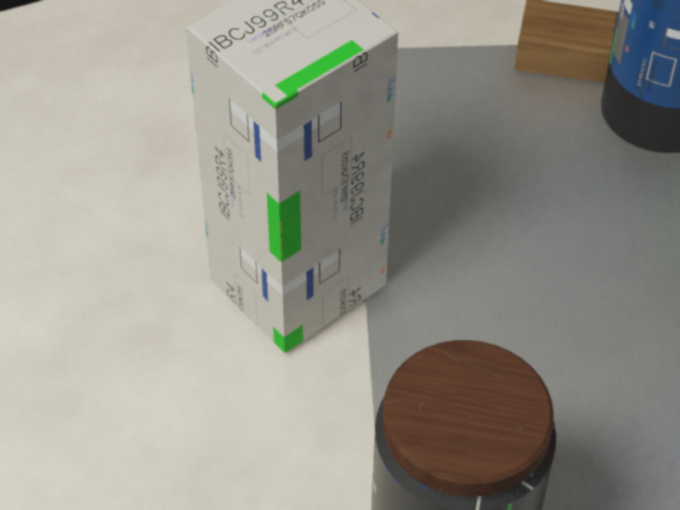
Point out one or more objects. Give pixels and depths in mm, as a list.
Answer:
- box [295, 156]: 726 mm

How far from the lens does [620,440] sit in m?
0.810

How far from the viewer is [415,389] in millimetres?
674

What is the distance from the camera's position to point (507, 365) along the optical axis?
68.2cm

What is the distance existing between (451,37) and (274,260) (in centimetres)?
29.0

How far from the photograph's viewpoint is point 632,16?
0.881m

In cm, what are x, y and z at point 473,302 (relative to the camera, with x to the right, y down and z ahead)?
(7.7, 2.7, 86.7)

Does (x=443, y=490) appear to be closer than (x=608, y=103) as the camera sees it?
Yes

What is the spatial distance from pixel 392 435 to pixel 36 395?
0.253m

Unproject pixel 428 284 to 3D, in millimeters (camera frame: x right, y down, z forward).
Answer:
(51, 17, 875)

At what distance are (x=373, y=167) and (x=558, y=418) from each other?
0.563 ft

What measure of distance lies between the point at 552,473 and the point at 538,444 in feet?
0.483

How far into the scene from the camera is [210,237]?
33.06 inches

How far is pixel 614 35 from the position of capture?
0.918 meters

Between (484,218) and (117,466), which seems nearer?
(117,466)

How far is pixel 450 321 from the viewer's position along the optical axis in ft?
2.816

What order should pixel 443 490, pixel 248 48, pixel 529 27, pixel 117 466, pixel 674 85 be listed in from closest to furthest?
pixel 443 490, pixel 248 48, pixel 117 466, pixel 674 85, pixel 529 27

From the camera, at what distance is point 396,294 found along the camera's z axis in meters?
0.870
